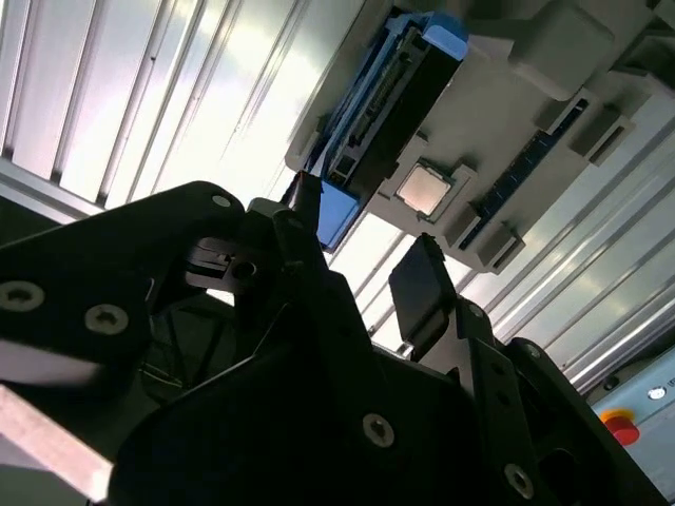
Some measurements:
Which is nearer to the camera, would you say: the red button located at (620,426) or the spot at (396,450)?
the spot at (396,450)
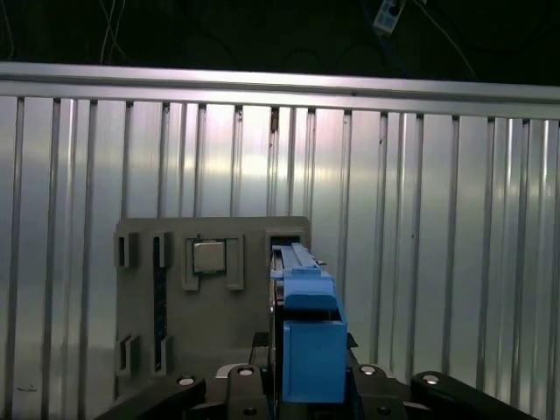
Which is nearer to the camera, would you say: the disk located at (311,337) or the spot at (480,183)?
the disk located at (311,337)
